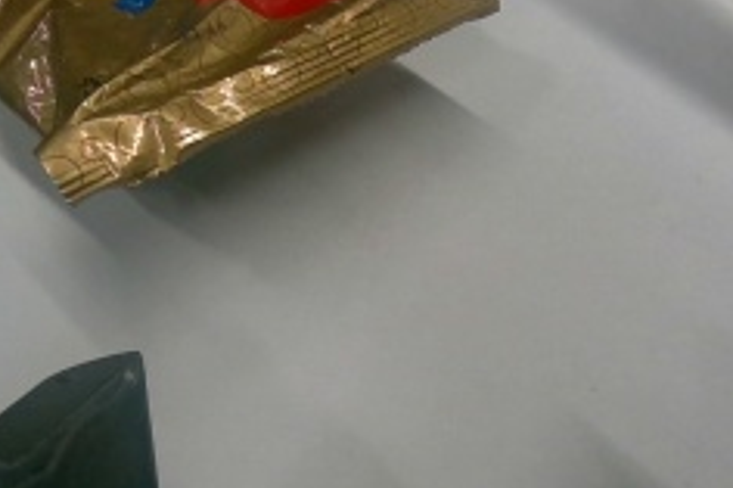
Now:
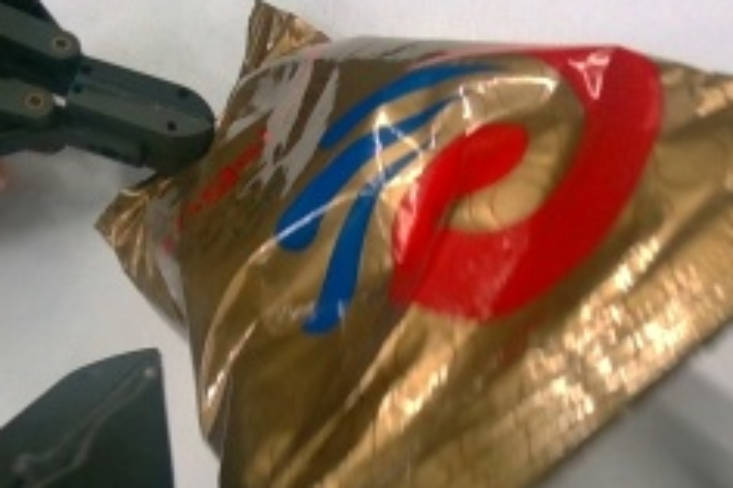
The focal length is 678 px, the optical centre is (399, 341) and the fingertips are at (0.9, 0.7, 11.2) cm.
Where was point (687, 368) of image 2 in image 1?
[385, 61]
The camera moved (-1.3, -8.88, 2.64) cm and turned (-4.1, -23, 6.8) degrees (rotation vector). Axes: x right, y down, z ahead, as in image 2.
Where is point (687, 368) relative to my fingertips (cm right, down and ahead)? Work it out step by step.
In image 1: (385, 61)
Lens distortion: small
Corrected for the turn = (385, 61) rotated by (4.1, 23, -6.8) degrees = (633, -33)
Parallax in y = -33 - 368 = -401 px
Pixels from centre = -33 - 341 = -374 px
Depth = (focal length × move down - pixels from centre × move ahead) / parallax = (678 × (-8.88) - (-374) × 2.64) / (-401) = (-6020.64 - (-987.36)) / (-401) = -5033.28 / (-401) = 12.6 cm
Right of the camera = (x - centre x) × depth / focal length = (687 - 399) × 12.6 / 678 = 5.4 cm
Down from the camera = (y - centre y) × depth / focal length = (368 - 341) × 12.6 / 678 = 0.5 cm
Offset = (right, down, depth) - fingertips = (5.4, 0.5, 12.6) - (0.9, 0.7, 11.2) = (4.5, -0.2, 1.4) cm
Would closing now pinch that exact spot? maybe
